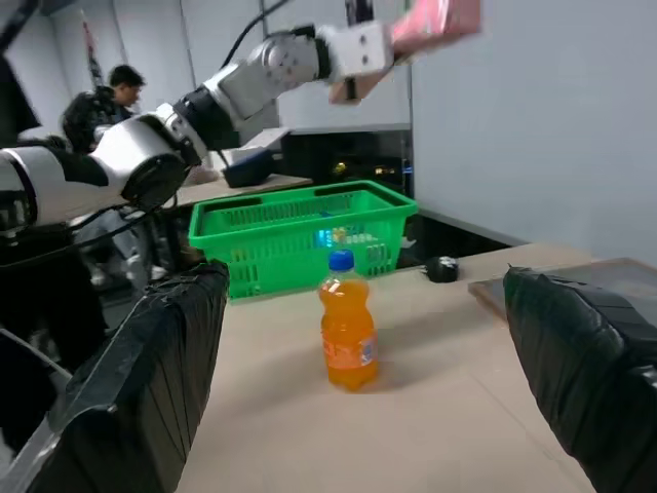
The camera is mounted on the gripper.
the point at (246, 88) camera distance:
38.6 cm.
greater camera distance (the point at (257, 102), the point at (569, 348)):
The point at (257, 102).
depth reading for the point at (539, 353):
8.3 cm.
which nearer the point at (545, 301) vs the point at (335, 214):
The point at (545, 301).
the point at (567, 429) depth from viewpoint:
7.5 cm.
point-to-point distance the point at (569, 348)–the point at (257, 102):
37.7 cm.
